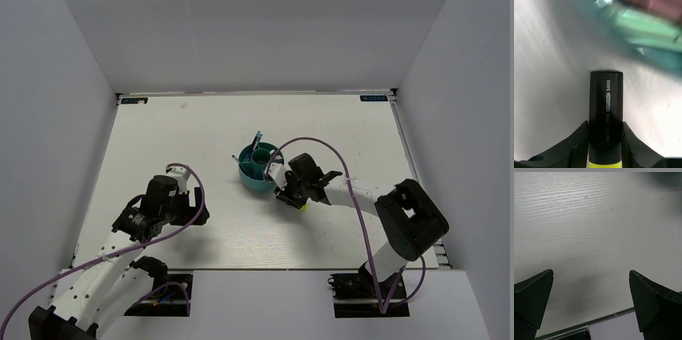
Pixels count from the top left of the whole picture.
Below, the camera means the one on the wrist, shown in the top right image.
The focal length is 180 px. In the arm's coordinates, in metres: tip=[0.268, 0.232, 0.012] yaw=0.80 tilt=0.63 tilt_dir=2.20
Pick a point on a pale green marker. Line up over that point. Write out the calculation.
Pale green marker: pixel (649, 31)
Going straight down, the gripper lands at: (605, 125)
Error right in the image: about 0.017 m
Error up in the image: about 0.067 m
Image right, in the arm's axes = (cos(yaw), sin(yaw)) = (cos(0.80), sin(0.80)) = (0.697, 0.717)
Image up, in the arm's axes = (-sin(yaw), cos(yaw)) = (-0.717, 0.697)
Move = error right * image right + error up * image up = 0.017 * (0.697, 0.717) + 0.067 * (-0.717, 0.697) = (-0.036, 0.059) m
Goal = tip + move = (0.268, 0.232) + (-0.036, 0.059) = (0.232, 0.291) m
Length of the move = sqrt((-0.036)^2 + 0.059^2) = 0.069 m
Lined up to begin with (within 0.02 m)? 0.069 >= 0.02, so no
